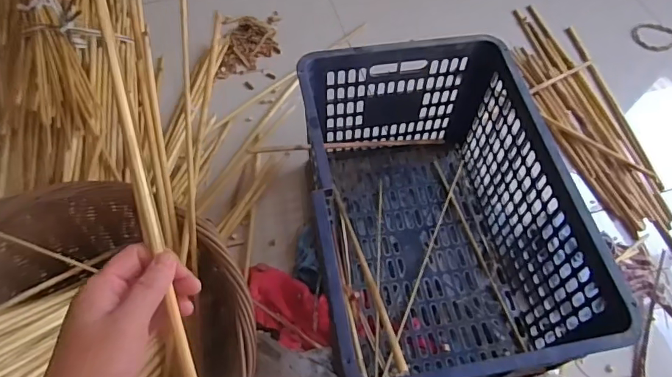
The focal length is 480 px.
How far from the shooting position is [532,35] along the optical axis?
1.165 meters

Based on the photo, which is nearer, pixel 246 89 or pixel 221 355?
pixel 221 355

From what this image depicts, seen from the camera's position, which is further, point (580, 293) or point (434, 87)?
point (434, 87)

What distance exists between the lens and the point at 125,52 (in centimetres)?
103.6

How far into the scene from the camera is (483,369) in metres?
0.516

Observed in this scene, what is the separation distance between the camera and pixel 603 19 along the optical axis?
4.899 feet

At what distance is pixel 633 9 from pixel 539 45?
48.9 centimetres

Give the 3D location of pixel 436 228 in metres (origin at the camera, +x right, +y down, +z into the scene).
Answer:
(0.185, 0.073, 0.888)

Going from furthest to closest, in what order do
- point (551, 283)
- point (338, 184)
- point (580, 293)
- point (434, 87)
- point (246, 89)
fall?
point (246, 89), point (338, 184), point (434, 87), point (551, 283), point (580, 293)

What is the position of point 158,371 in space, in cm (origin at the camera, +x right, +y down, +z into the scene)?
(-22.7, 23.4, 64.0)

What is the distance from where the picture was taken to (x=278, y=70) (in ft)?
3.599

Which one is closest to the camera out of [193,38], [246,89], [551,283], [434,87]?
[551,283]

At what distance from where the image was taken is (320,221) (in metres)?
0.596

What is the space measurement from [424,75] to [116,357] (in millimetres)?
655

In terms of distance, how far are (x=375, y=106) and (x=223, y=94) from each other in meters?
0.354

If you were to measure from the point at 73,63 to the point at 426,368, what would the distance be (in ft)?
2.974

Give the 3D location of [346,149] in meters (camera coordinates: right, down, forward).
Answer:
(0.021, -0.079, 0.955)

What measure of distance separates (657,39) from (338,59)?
2.990 ft

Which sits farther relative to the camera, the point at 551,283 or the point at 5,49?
the point at 5,49

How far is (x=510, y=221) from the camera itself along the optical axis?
31.40 inches

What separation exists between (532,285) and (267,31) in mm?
783

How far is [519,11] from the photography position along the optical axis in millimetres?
1198

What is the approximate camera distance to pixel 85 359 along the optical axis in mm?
295
